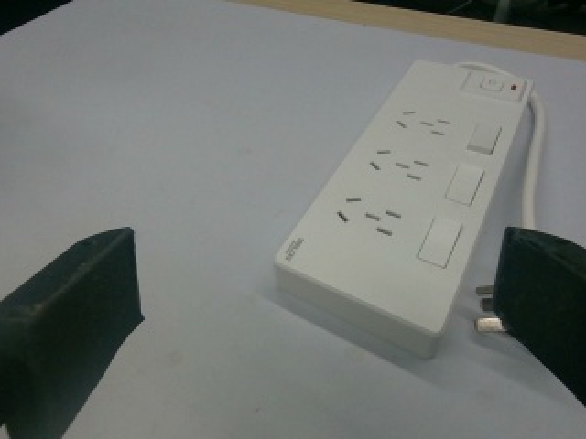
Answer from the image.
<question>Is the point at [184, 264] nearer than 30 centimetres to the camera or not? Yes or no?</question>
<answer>Yes</answer>
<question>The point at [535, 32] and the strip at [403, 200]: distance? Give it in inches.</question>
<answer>13.0 inches</answer>
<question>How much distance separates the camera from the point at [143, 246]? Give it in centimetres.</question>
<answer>24.3 centimetres</answer>
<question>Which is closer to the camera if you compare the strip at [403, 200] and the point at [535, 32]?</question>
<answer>The strip at [403, 200]</answer>
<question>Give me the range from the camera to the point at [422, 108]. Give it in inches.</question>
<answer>10.7 inches</answer>
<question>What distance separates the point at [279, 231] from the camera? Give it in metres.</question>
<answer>0.243 metres</answer>
